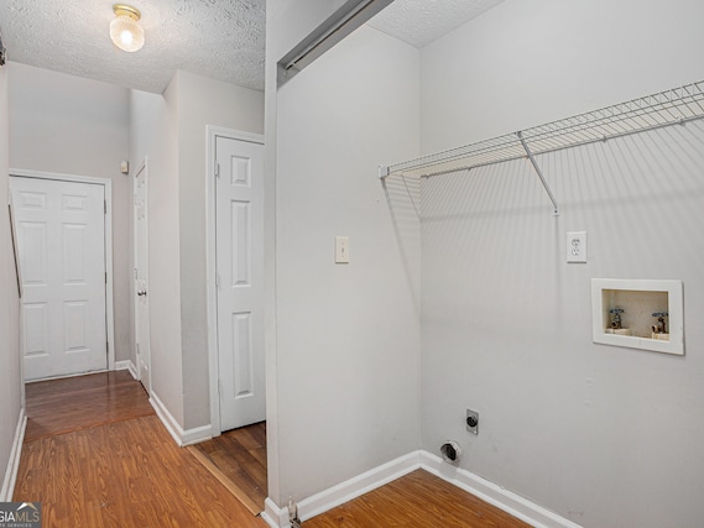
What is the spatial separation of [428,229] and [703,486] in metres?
1.50

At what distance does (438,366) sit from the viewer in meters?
2.16

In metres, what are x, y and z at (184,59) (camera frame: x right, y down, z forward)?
(-1.04, -1.27, 2.48)

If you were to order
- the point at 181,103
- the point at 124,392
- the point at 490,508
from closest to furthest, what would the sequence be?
the point at 490,508 → the point at 181,103 → the point at 124,392

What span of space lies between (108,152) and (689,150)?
492 cm

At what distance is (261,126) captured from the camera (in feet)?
9.59

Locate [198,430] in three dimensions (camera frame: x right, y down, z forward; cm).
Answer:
(-101, 110, 264)

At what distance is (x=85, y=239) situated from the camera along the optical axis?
427 centimetres

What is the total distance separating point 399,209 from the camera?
2181mm

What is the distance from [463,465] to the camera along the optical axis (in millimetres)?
2019

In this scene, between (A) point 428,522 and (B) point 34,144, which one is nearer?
(A) point 428,522

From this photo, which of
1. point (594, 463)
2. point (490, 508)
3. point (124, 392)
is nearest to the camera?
point (594, 463)

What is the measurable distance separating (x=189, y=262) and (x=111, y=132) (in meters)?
2.74

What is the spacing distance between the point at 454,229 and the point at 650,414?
1114mm

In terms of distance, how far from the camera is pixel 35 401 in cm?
342

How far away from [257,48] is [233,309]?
1.68 m

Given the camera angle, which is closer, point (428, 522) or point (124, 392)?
point (428, 522)

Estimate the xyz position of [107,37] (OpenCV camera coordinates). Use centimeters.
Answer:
(-137, -127, 225)

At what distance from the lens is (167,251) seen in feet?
9.31

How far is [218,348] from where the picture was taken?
2735 mm

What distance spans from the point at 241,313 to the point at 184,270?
19.3 inches

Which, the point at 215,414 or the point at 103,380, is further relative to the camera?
the point at 103,380

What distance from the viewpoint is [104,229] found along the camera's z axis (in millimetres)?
4349
